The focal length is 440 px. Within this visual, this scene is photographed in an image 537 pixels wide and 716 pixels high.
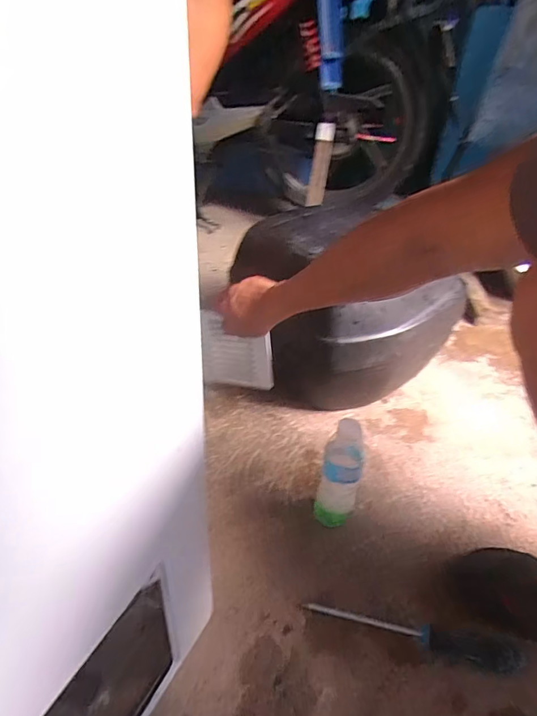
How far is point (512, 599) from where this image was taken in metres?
0.557

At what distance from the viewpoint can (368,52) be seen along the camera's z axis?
120.6cm

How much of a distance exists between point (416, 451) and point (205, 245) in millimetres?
1010

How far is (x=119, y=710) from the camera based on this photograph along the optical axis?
43.9 centimetres

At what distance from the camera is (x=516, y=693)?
1.618 ft

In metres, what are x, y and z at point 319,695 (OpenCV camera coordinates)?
(0.056, 0.371, 0.486)

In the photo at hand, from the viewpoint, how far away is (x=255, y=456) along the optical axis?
753 mm

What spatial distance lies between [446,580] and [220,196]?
1377 millimetres

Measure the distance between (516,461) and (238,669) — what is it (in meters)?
0.557

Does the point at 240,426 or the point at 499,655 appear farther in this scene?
the point at 240,426

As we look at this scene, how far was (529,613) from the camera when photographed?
21.51 inches

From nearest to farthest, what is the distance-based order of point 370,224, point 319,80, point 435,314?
1. point 370,224
2. point 435,314
3. point 319,80

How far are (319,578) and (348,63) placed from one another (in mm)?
1260

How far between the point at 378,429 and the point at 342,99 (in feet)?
3.323

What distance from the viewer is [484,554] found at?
60.6cm

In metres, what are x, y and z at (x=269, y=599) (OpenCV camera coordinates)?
(0.001, 0.309, 0.565)

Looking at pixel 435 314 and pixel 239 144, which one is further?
pixel 239 144

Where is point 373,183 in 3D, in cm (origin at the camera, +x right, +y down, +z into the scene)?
(36.8, -61.5, 155.5)

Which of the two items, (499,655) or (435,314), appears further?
(435,314)

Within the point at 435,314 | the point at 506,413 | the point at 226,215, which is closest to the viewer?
the point at 435,314

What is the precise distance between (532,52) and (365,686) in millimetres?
1677

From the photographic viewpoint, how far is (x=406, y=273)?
474 mm

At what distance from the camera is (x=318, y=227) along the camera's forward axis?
2.663 ft
